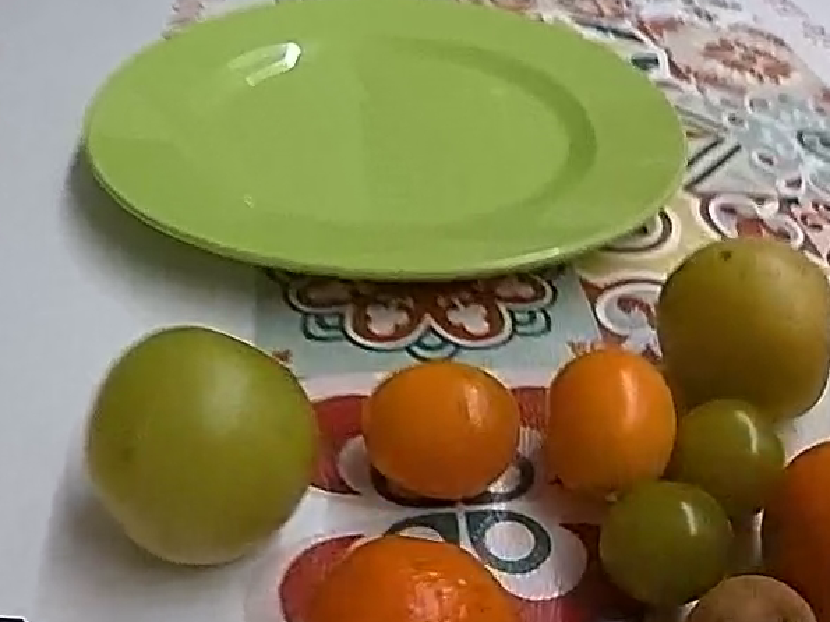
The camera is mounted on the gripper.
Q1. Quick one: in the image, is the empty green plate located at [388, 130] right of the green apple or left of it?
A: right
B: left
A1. A: right

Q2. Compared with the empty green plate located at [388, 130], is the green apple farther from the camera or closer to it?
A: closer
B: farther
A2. A: closer

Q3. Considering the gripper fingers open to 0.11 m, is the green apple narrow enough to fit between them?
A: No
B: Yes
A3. B: Yes

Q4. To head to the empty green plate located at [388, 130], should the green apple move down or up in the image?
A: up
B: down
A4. A: up

